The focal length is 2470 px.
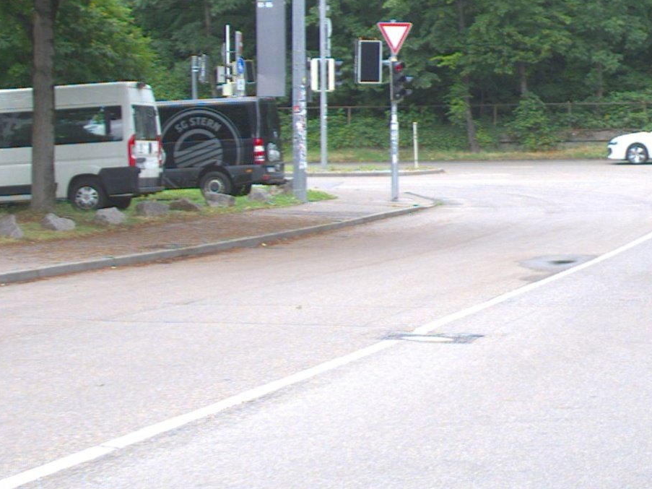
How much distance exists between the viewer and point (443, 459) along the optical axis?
41.6 feet

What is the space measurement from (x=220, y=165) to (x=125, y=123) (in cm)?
962

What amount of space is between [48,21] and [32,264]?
1311 cm

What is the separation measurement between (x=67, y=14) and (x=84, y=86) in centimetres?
440

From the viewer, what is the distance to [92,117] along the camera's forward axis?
154 ft

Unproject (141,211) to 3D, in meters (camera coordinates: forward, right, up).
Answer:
(42.63, -3.16, 0.57)

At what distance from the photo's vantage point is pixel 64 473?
1186 centimetres

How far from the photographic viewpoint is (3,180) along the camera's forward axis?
47.2 metres

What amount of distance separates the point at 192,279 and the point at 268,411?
48.5ft

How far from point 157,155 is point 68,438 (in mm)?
33432

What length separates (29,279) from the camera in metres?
28.9

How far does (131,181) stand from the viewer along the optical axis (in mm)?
46767

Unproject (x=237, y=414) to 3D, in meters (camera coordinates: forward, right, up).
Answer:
(14.80, -0.53, -1.00)

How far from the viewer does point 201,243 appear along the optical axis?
37.8 metres

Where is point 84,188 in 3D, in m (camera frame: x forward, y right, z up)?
(46.88, -4.55, 1.04)

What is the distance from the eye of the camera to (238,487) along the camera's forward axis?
1159 centimetres

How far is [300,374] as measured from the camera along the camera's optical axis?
17374 mm
